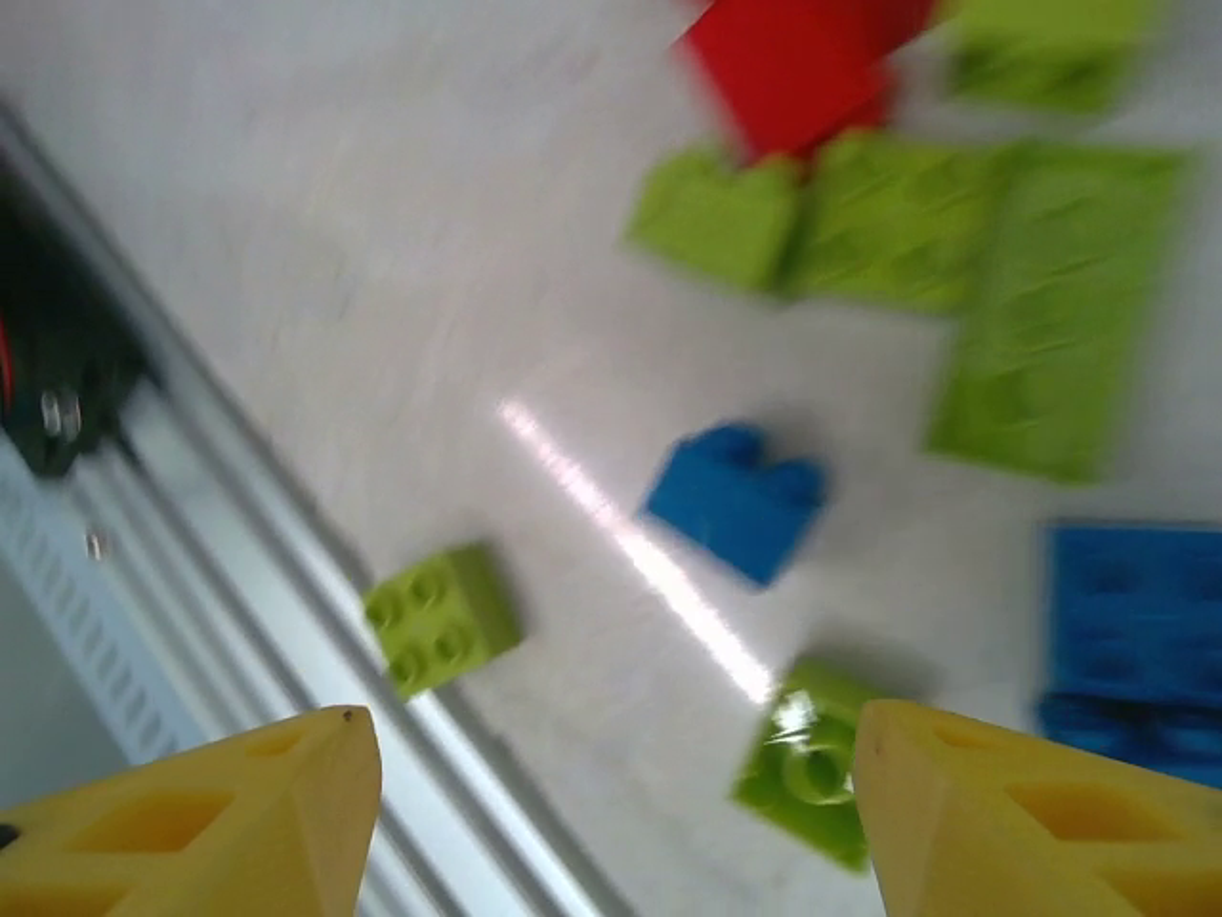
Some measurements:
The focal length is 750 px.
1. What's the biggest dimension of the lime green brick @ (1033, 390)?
6.2 centimeters
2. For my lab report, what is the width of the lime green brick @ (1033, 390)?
3.2 centimeters
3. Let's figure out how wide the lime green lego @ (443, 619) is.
3.6 centimeters
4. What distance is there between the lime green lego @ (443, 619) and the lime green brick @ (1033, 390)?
14.8 centimeters
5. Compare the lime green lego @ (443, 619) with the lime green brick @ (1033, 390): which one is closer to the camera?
the lime green brick
